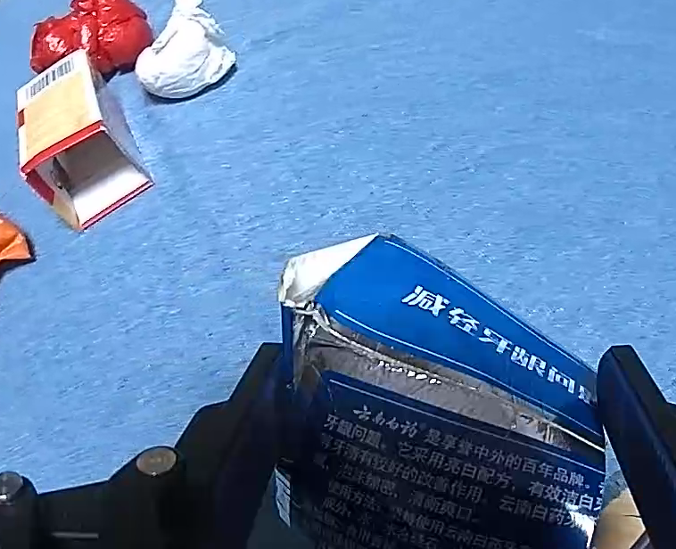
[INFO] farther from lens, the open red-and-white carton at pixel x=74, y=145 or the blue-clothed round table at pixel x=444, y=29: the blue-clothed round table
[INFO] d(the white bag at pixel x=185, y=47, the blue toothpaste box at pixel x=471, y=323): 8.8 inches
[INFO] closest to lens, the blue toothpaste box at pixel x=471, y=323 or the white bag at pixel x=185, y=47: the blue toothpaste box
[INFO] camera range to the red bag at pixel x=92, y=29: 11.3 inches
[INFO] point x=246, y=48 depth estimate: 12.0 inches
